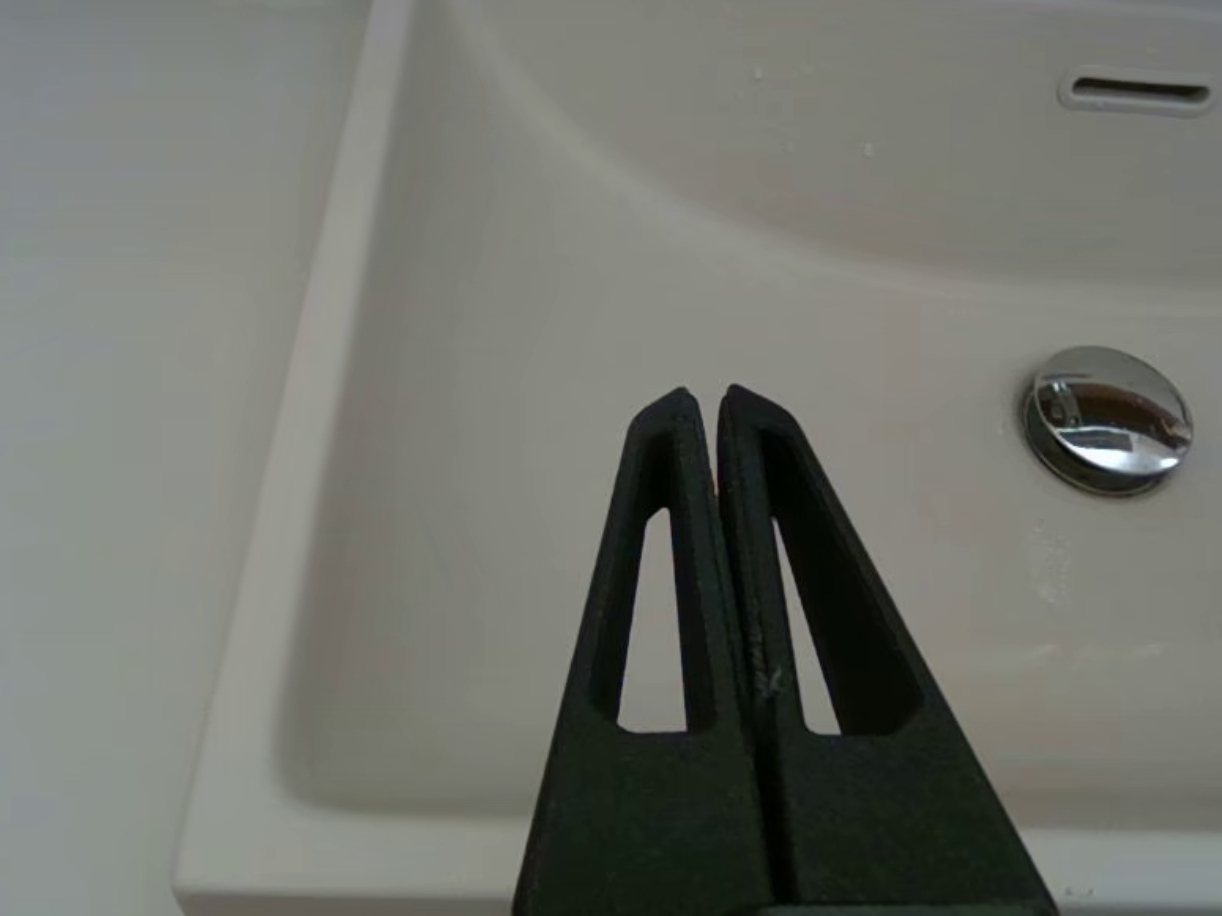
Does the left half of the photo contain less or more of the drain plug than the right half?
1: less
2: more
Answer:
1
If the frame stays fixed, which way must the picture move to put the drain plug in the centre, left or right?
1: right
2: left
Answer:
2
